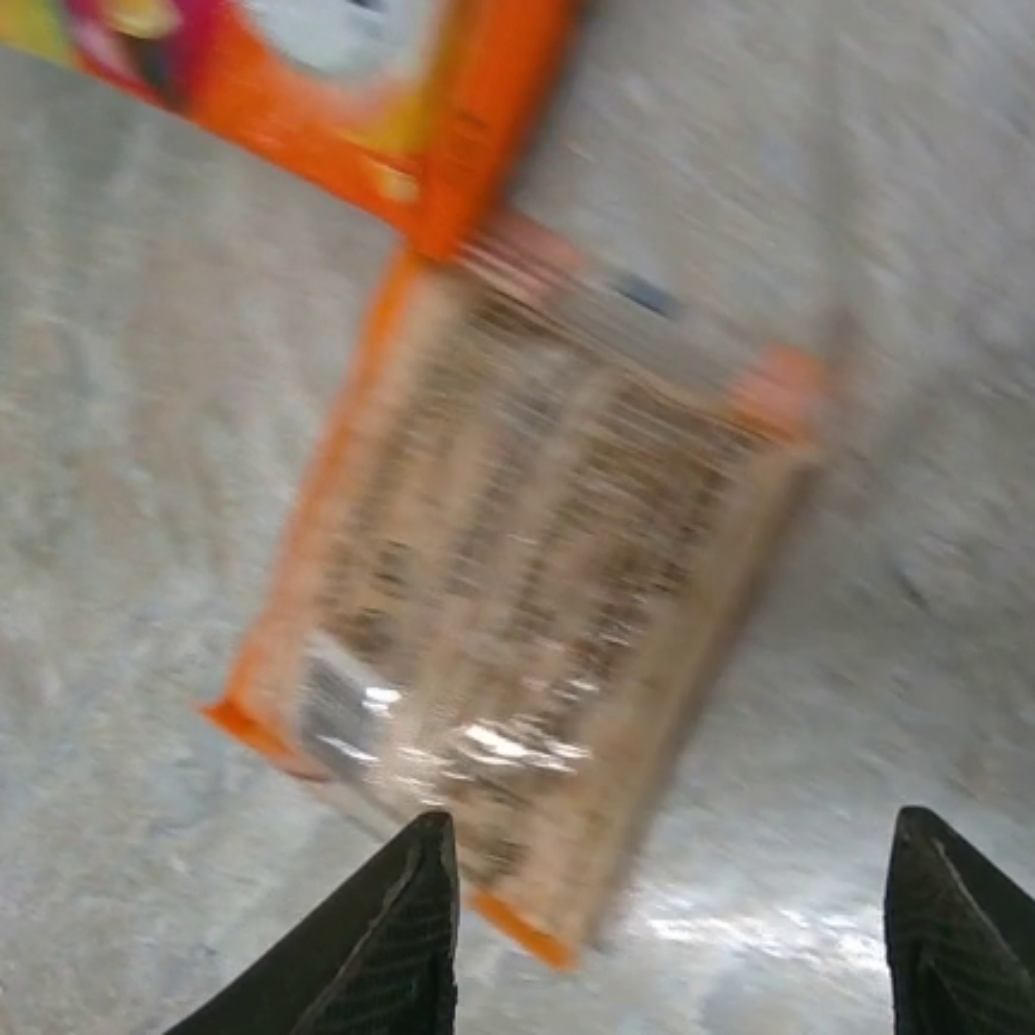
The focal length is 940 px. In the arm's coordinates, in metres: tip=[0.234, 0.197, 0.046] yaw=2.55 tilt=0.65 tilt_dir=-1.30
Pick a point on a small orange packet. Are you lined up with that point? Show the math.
Small orange packet: at (384, 68)
Spot straight below the gripper: (809, 764)
Error right in the picture: about -0.059 m
Error up in the picture: about 0.100 m
Picture right, in the arm's axes = (cos(yaw), sin(yaw)) = (cos(2.55), sin(2.55)) = (-0.830, 0.558)
Picture up, in the arm's axes = (-sin(yaw), cos(yaw)) = (-0.558, -0.830)
Move = error right * picture right + error up * picture up = -0.059 * (-0.830, 0.558) + 0.100 * (-0.558, -0.830) = (-0.007, -0.116) m
Target = tip + move = (0.234, 0.197) + (-0.007, -0.116) = (0.227, 0.081) m
Length of the move = sqrt((-0.007)^2 + (-0.116)^2) = 0.116 m
Lined up (within 0.02 m)? 0.116 >= 0.02, so no
